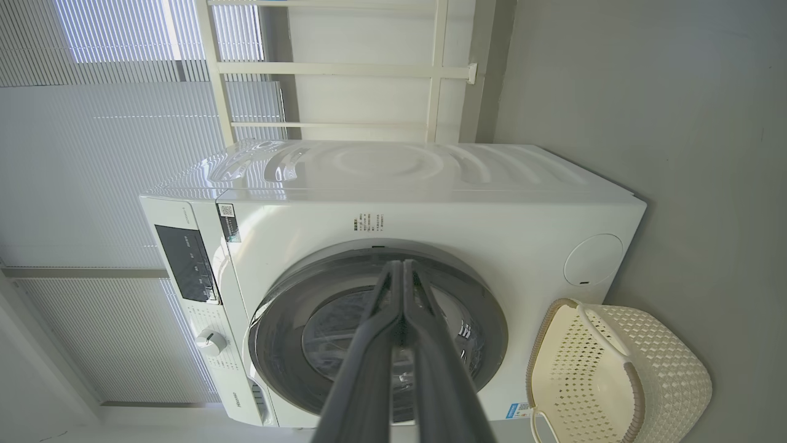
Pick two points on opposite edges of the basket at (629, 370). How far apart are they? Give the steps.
Physical size ≈ 28.0 cm
Edges: (527, 370), (706, 370)
Apparent size = 706 − 527 = 179 px
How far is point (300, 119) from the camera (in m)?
1.09
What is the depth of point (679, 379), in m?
0.34
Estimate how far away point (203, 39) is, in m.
0.90
